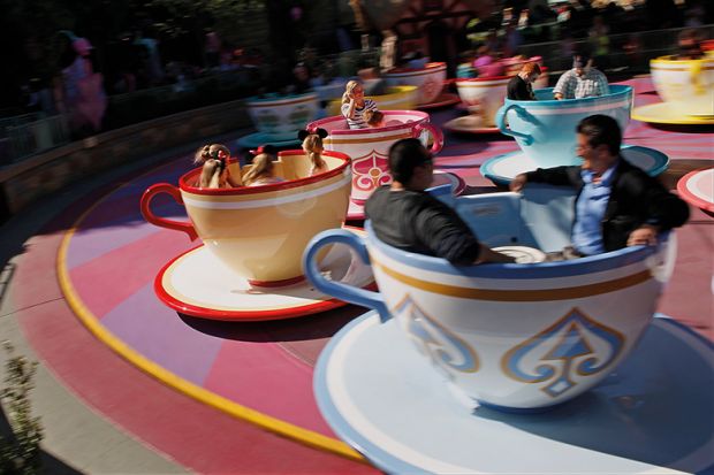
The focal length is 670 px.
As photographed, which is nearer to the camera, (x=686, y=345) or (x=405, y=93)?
(x=686, y=345)

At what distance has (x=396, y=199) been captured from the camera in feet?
7.21

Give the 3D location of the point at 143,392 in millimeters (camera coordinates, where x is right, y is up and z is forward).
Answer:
(-990, -720, 3119)

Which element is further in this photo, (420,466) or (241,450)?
(241,450)

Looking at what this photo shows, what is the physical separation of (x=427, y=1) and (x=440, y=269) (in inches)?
555

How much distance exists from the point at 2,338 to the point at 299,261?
1904mm

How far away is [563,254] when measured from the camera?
2.39 meters

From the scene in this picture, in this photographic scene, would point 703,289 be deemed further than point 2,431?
Yes

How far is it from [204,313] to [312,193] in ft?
2.92

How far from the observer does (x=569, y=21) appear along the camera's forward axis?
55.3ft

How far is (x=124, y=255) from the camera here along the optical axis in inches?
213

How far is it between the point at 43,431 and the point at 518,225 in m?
2.19

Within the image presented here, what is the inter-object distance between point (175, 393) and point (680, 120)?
6399mm

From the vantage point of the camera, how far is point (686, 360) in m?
2.33

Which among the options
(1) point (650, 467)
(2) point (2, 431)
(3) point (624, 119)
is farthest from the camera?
(3) point (624, 119)

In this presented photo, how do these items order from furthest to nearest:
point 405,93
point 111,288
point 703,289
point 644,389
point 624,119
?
point 405,93
point 624,119
point 111,288
point 703,289
point 644,389

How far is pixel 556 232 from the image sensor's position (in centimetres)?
256

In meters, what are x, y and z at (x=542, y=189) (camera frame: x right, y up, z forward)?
(0.70, 0.18, 2.54)

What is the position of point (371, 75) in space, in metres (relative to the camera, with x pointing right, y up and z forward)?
(0.23, 2.63, 10.91)

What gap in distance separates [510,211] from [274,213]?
5.10 feet

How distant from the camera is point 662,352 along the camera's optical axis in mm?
2396

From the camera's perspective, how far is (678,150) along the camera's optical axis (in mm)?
6602

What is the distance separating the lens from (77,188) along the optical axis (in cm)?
901
